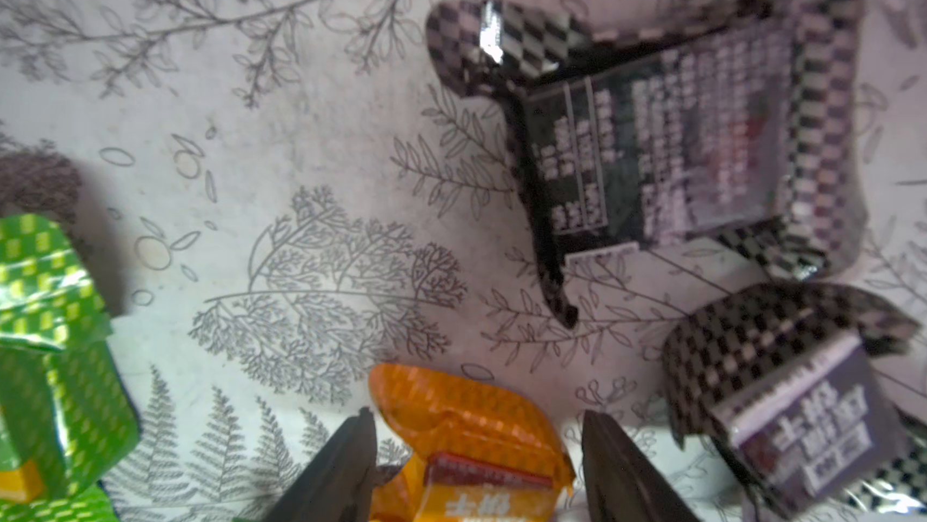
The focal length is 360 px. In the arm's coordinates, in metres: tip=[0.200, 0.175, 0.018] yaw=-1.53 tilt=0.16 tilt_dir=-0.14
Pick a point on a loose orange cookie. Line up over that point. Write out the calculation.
Loose orange cookie: at (469, 477)
Spot straight below the gripper: (477, 440)
Gap right in the picture ~ -0.002 m
Gap up in the picture ~ 0.001 m
Picture right, in the arm's axes = (cos(yaw), sin(yaw)) = (cos(-1.53), sin(-1.53)) = (0.041, -0.999)
Picture up, in the arm's axes = (-sin(yaw), cos(yaw)) = (0.999, 0.041)
Move = gap right * picture right + gap up * picture up = -0.002 * (0.041, -0.999) + 0.001 * (0.999, 0.041) = (0.001, 0.002) m
Goal = tip + move = (0.200, 0.175) + (0.001, 0.002) = (0.201, 0.177) m
Distance to move = sqrt(0.001**2 + 0.002**2) = 0.002 m
Lined up to begin with (within 0.02 m)? 0.002 < 0.02, so yes
